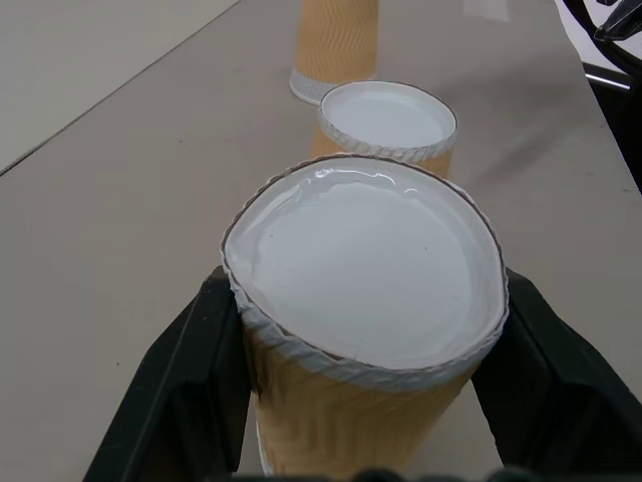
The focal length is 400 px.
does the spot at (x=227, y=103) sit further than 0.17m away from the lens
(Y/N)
Y.
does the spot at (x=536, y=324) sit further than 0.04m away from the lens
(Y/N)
Y.
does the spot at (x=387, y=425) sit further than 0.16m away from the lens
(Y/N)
N.
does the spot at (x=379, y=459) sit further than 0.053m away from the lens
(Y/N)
Y.
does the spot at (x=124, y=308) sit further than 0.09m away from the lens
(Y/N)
Y.
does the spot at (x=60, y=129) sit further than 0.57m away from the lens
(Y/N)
N.
